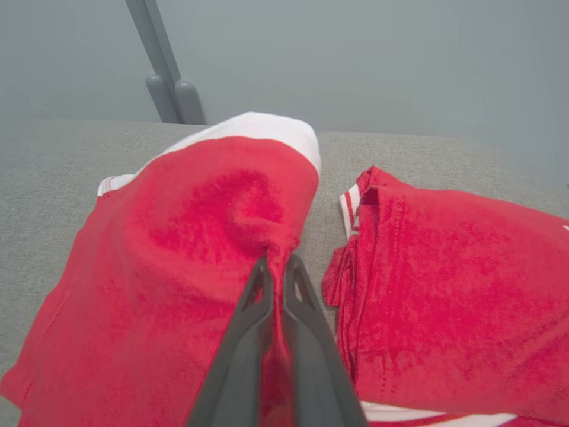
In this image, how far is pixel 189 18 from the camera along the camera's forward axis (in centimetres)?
47.3

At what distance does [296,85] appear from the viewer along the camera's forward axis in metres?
0.55

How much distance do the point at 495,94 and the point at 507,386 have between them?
52.9cm

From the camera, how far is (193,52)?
520mm

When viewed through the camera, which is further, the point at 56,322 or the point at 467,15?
the point at 467,15

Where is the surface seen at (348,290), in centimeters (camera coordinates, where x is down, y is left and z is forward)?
(4.5, -3.7, 17.1)

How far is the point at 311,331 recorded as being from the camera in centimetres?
7.0

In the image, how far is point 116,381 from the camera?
11.2cm

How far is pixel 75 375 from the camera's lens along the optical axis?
12.1 cm

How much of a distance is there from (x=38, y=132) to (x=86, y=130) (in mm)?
55

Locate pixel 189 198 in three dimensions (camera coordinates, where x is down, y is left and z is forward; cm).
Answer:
(-0.6, 4.2, 12.7)

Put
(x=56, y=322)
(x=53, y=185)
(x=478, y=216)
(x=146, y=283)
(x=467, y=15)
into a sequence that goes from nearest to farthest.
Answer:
(x=146, y=283), (x=56, y=322), (x=478, y=216), (x=53, y=185), (x=467, y=15)

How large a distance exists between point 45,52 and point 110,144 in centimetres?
46.4

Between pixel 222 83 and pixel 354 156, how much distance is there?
38.3cm

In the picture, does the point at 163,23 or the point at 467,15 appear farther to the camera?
the point at 163,23

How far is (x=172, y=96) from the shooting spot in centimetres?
60.8

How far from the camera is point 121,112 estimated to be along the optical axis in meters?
0.66

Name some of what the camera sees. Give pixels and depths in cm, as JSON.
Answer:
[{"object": "lettered red jersey", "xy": [455, 279], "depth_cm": 16.5}]
